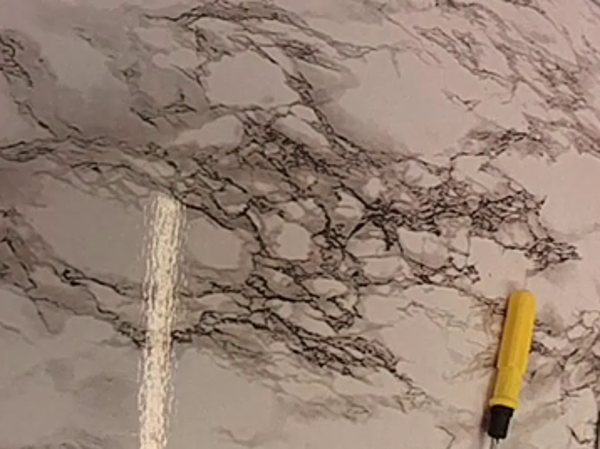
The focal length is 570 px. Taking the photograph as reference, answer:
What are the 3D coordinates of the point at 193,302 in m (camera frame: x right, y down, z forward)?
(-0.052, 0.038, 0.273)

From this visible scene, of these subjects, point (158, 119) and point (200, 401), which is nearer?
point (200, 401)

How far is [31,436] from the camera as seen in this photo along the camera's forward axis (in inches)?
8.67

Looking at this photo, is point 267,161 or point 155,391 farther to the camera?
point 267,161

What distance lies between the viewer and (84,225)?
0.851 ft

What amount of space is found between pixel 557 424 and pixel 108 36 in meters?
0.389

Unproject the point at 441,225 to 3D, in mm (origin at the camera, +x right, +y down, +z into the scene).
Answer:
(91, 1, 359)

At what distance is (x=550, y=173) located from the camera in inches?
16.95

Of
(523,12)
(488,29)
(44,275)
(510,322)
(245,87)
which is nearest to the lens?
(44,275)

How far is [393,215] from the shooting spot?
13.51 inches

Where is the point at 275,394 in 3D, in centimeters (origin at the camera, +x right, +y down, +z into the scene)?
(-1.1, 8.6, 27.8)

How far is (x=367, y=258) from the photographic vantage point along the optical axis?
1.069 ft

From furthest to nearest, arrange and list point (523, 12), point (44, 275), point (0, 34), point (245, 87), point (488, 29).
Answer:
point (523, 12), point (488, 29), point (245, 87), point (0, 34), point (44, 275)

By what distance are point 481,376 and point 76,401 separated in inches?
9.51

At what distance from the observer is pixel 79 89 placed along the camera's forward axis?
0.277m

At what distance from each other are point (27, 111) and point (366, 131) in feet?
0.663

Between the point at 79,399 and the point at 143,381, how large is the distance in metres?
0.031

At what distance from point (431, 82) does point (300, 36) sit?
10.5cm

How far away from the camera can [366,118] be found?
0.357 meters

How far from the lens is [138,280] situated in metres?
0.264

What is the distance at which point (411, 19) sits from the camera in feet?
1.343

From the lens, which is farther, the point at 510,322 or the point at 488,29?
the point at 488,29

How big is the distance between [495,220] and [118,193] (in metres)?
0.254
